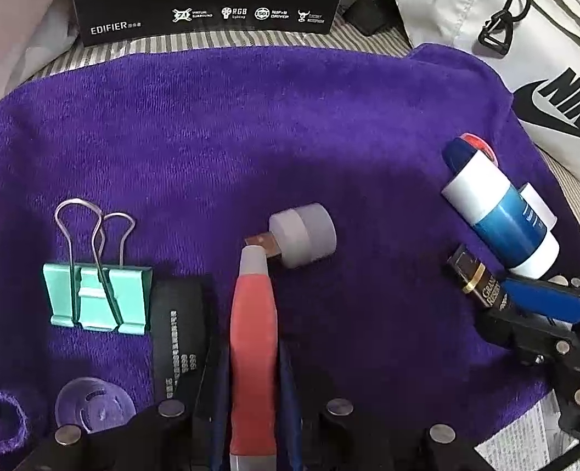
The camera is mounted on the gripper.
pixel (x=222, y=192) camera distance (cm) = 15
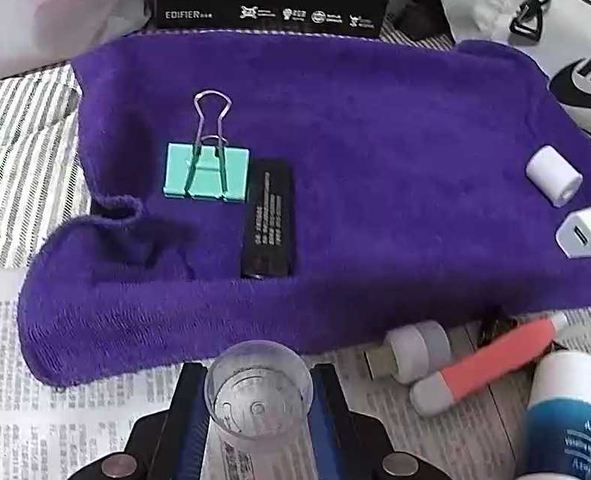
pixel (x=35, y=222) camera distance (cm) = 21
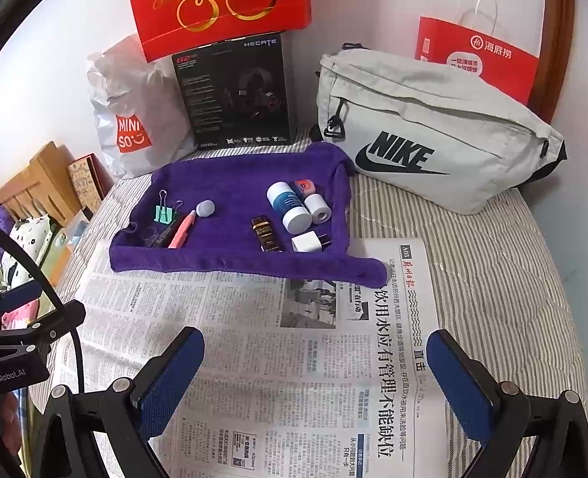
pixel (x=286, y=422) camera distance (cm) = 20
